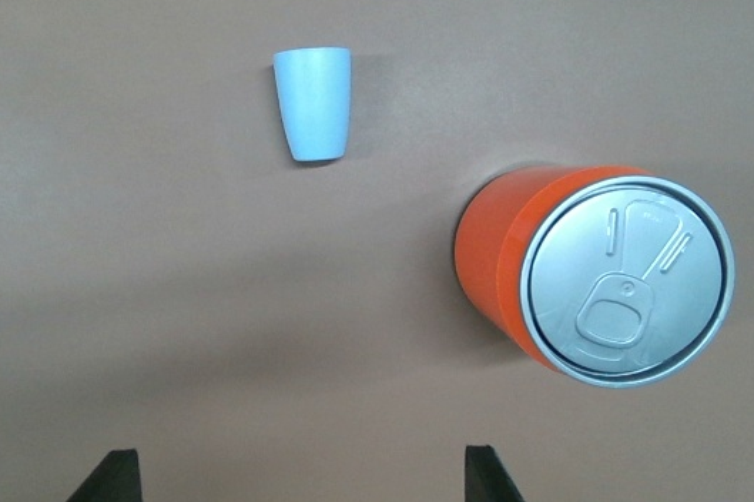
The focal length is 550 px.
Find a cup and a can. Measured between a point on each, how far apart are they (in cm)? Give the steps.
Cup: at (312, 74), depth ≈ 53.1 cm
Can: at (600, 265), depth ≈ 42.3 cm
Offset across the image ≈ 29.1 cm
Depth offset = 53.1 - 42.3 = 10.8 cm
Straight-line distance = sqrt(offset across the image^2 + depth offset^2) = sqrt(29.1^2 + 10.8^2) = 31.0 cm
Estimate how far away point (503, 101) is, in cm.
60.0
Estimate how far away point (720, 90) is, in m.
0.595
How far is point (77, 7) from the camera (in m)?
0.588
